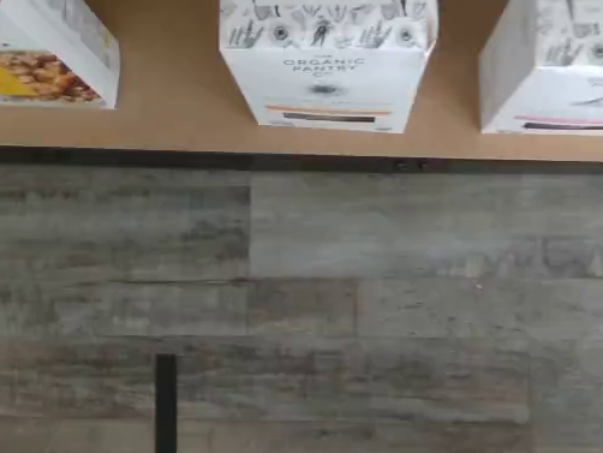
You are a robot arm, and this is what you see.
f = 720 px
Pick the farther one: point (x=556, y=452) or point (x=261, y=106). Answer in a sentence. Point (x=556, y=452) is further away.
Would point (x=118, y=315) be more than 800 mm from the camera in this shot? No
How far into the scene is point (x=434, y=399), counting from the camera? Tell me briefly. 628 mm from the camera.
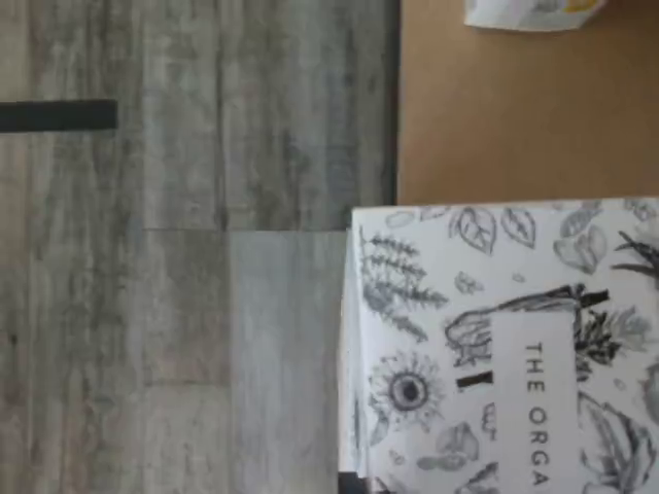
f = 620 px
Pick the farther one: point (x=635, y=45) or point (x=3, y=116). Answer in a sentence. Point (x=3, y=116) is further away.
Would point (x=290, y=215) be more than 550 mm from the camera in this shot? No
How far into the scene is point (x=31, y=437), counting from the camera? Tell me briefly. 389 mm from the camera.
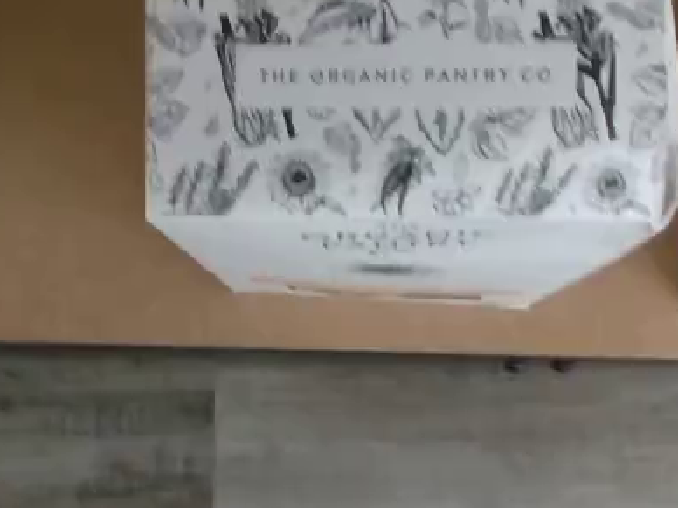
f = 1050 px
Pick the farther one: point (x=41, y=224) or point (x=252, y=103). Answer in a sentence. Point (x=41, y=224) is further away.
Would point (x=79, y=163) be more than 700 mm from the camera in this shot? No
How far into the scene is point (x=677, y=301), counting from the camera? Tell me briefly. 419 mm from the camera.
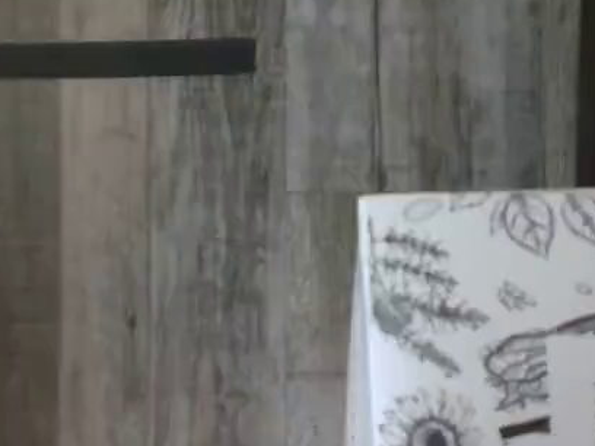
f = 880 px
Would point (x=433, y=83) be more than 1000 mm from the camera in this shot? No
How far into the scene is point (x=400, y=146), counting from the camera? Tell me briefly. 458 mm from the camera.
